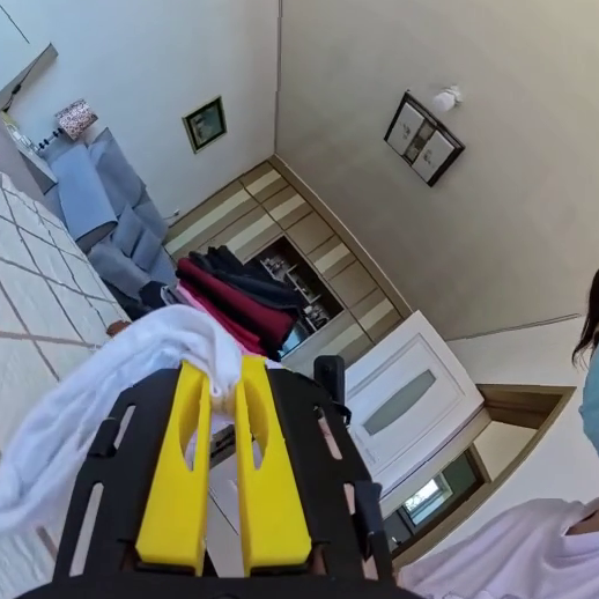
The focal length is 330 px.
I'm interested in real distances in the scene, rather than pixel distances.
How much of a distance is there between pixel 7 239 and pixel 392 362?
100.77 inches

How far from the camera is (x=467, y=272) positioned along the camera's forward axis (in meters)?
3.20

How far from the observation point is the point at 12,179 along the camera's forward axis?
812 millimetres

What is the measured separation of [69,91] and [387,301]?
4337 millimetres

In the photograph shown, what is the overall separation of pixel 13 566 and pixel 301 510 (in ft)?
0.93

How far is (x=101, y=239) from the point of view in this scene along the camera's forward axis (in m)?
2.05

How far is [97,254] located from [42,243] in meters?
1.53

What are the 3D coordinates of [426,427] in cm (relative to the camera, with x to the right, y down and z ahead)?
(105.2, 94.9, 240.6)

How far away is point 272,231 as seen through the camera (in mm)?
4660

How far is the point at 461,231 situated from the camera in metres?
2.95

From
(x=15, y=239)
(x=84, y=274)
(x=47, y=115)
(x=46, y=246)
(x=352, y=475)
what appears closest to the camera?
(x=352, y=475)

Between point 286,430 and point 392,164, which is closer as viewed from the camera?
point 286,430

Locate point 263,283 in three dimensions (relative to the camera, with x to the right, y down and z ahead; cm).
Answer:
(-9.4, -4.2, 85.3)

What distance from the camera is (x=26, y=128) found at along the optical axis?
1.68m

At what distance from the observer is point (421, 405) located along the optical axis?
96.83 inches

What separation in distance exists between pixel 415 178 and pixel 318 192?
1893 mm

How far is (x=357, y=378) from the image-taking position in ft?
8.38

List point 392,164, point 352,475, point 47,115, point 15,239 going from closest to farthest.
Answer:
point 352,475 < point 15,239 < point 47,115 < point 392,164

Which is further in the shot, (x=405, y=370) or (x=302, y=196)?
(x=302, y=196)

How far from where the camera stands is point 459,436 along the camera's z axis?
2.46 metres

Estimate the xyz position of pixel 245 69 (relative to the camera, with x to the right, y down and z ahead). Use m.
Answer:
(-0.404, -2.502, 3.078)

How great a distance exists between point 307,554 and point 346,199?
4.49 meters

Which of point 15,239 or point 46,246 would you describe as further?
point 46,246
